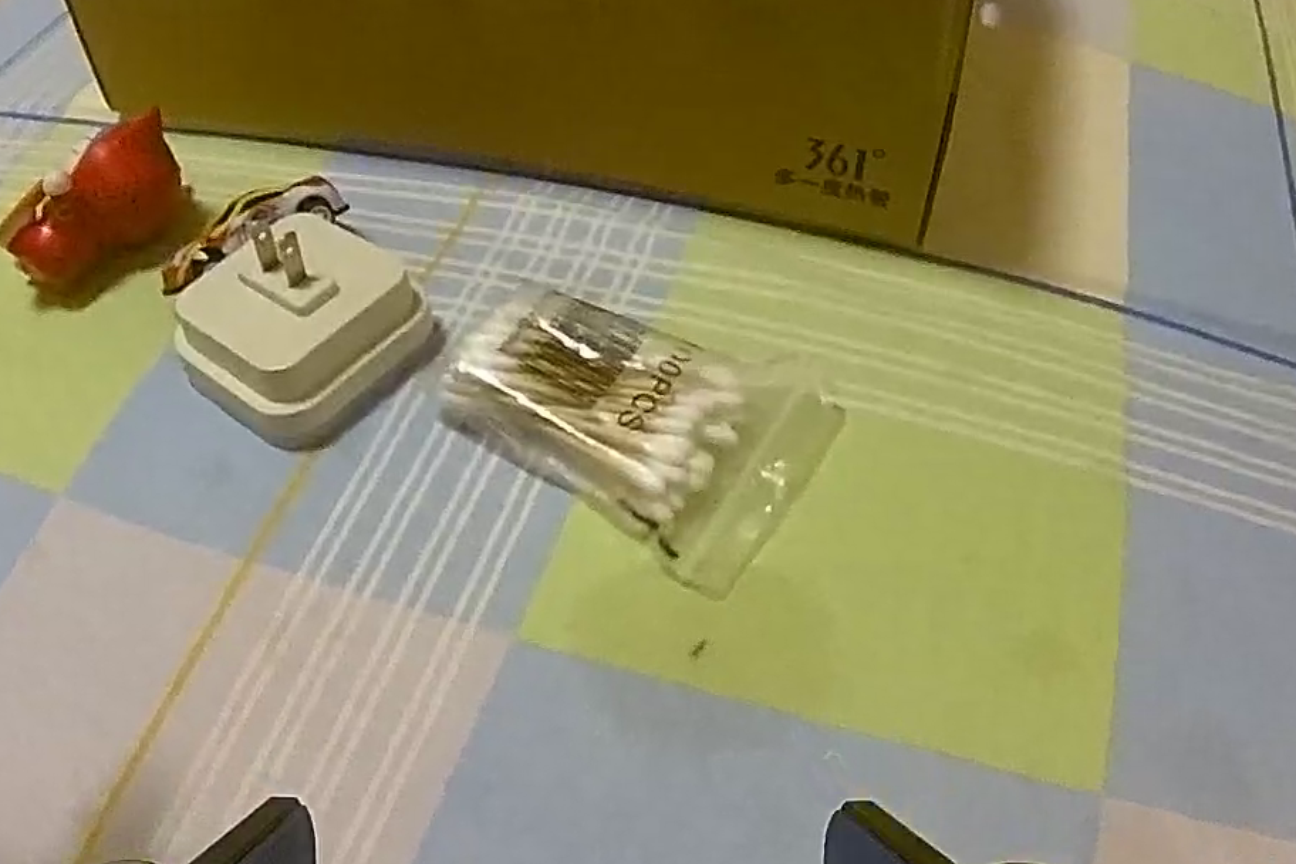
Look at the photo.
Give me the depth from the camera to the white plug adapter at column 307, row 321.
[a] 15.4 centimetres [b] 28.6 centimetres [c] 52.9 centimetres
b
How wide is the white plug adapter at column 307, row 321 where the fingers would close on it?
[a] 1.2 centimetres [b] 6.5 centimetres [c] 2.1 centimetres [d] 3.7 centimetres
b
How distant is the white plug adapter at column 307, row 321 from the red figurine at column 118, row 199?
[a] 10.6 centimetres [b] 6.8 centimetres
a
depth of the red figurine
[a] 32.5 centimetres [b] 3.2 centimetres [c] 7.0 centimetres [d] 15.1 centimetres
a
